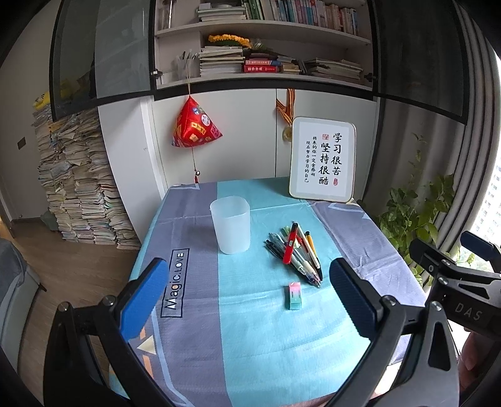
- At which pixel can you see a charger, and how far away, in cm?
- not visible
- Locate a framed calligraphy board and estimate the distance from the camera (cm).
- <322, 160>, 51.5 cm
- Point to the translucent empty cup, then give the depth in cm.
- <231, 224>, 33.7 cm
- Find the red hanging ornament. Give the pixel, then the depth in cm.
- <194, 125>, 60.8 cm
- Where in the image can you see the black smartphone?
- no black smartphone in view
